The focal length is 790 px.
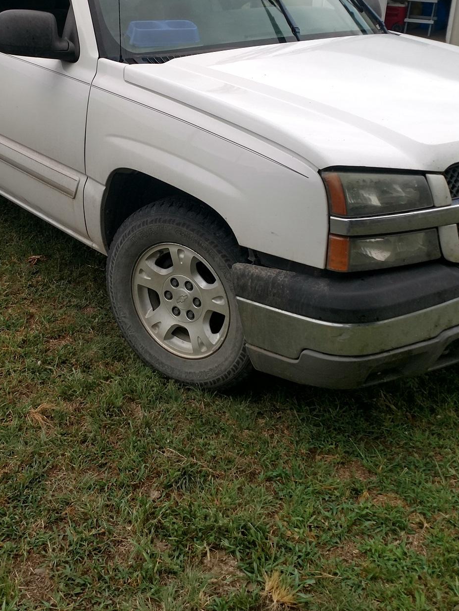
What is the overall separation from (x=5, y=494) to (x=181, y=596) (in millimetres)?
742

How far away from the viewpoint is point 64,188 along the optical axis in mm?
3525

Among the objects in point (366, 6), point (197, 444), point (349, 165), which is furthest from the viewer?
point (366, 6)

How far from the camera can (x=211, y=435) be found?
3044 millimetres

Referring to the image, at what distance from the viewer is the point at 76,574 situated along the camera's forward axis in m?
2.43

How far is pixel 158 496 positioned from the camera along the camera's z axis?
109 inches

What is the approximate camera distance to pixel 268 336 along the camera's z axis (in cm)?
274

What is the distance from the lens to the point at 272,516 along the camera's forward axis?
2701mm

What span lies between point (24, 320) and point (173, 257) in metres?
1.04

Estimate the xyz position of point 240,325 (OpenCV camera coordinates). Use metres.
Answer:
(0.04, 0.07, 2.96)

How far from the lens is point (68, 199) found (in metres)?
3.54

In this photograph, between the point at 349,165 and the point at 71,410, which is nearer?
the point at 349,165

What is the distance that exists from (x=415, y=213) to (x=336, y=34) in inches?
64.3

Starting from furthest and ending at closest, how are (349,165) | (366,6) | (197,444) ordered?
(366,6) → (197,444) → (349,165)

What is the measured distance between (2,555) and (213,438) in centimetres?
89

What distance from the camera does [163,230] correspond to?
307 centimetres

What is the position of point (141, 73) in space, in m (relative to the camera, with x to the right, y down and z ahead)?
(-0.34, -0.92, 3.03)

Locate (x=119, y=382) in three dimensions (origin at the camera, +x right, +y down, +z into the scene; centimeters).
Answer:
(-46, 32, 331)

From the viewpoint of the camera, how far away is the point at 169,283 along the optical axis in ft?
10.5

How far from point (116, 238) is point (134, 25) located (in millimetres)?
927

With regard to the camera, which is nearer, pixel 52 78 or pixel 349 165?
pixel 349 165

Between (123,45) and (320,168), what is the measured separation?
1.25 meters
